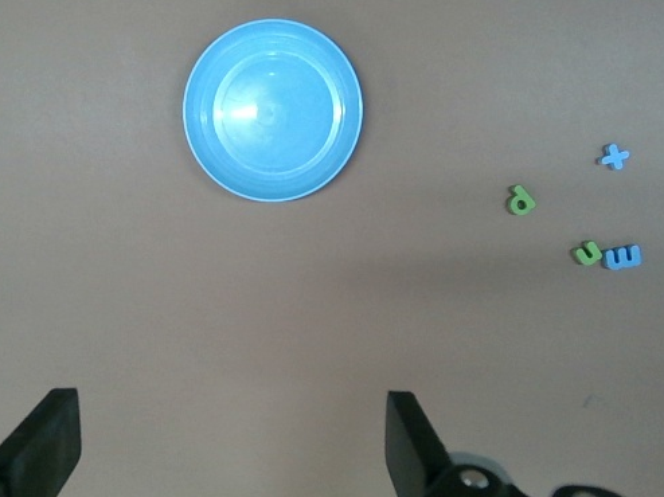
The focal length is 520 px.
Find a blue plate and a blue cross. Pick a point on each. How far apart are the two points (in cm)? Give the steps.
Blue plate: pixel (274, 97), depth ≈ 59.6 cm
Blue cross: pixel (614, 157), depth ≈ 58.1 cm
Offset across the image ≈ 38.9 cm
Depth offset = 59.6 - 58.1 = 1.5 cm
Straight-line distance = √(offset across the image² + depth offset²) = √(38.9² + 1.5²) = 38.9 cm
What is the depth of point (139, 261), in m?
0.637
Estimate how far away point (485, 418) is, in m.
0.635
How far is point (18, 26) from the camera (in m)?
0.606
